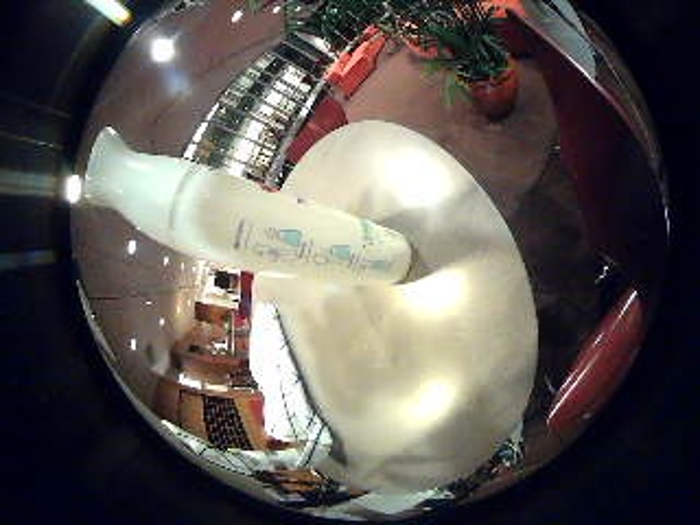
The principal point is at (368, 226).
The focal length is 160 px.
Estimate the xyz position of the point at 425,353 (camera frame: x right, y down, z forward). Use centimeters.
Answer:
(4.1, 10.4, 10.2)

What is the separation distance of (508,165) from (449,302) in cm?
104.5

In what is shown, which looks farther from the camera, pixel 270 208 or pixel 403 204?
pixel 403 204

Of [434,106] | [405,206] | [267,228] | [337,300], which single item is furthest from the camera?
[434,106]

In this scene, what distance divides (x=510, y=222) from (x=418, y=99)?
151.2cm

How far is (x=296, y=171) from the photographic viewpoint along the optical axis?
543mm

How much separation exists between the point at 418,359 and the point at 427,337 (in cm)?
2.2

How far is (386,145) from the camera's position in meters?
0.208

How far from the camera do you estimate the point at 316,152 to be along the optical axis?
1.427ft

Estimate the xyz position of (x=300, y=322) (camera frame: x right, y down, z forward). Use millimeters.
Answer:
(-124, 179, 240)

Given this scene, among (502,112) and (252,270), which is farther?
(502,112)

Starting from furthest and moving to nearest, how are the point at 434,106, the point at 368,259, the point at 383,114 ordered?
1. the point at 383,114
2. the point at 434,106
3. the point at 368,259

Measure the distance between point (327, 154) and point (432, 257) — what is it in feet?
1.092

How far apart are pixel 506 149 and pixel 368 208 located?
107.6 cm

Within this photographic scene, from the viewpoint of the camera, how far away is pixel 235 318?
2.756m

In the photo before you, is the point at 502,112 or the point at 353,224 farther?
the point at 502,112

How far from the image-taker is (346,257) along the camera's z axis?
0.096 m

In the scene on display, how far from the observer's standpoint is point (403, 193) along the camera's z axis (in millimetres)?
164

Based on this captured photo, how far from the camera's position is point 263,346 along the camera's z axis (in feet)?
0.908

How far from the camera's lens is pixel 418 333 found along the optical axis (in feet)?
0.366

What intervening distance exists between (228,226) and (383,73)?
3.457 meters

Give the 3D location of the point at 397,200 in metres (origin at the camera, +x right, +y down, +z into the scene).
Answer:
(0.025, -0.019, 0.168)

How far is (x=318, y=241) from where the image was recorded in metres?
0.086
